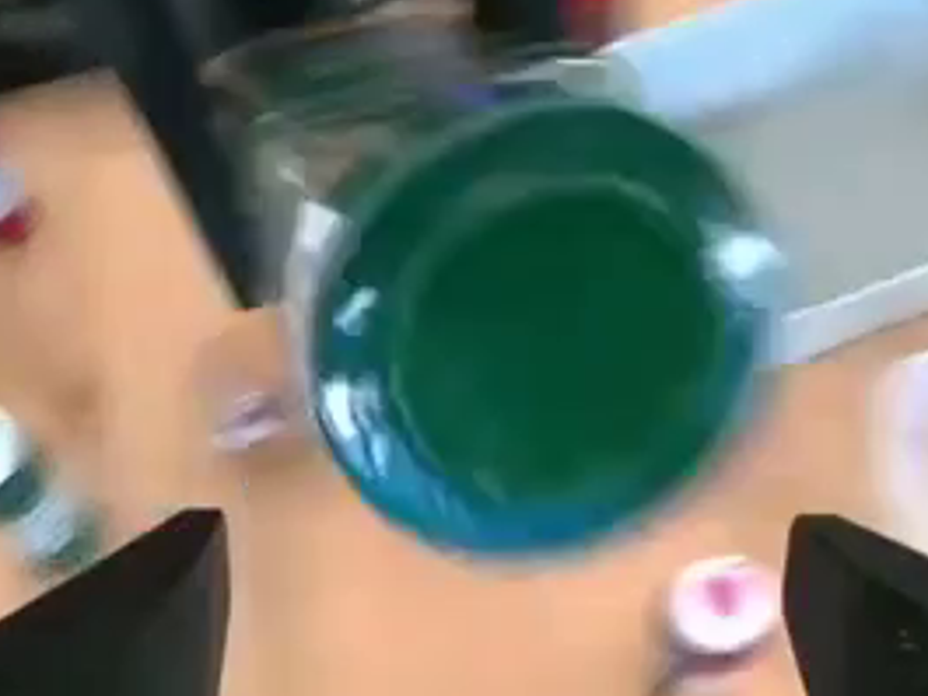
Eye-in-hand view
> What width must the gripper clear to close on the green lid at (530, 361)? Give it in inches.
Around 1.7 inches, I'd say.
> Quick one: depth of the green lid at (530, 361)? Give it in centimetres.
10.6 centimetres or so.
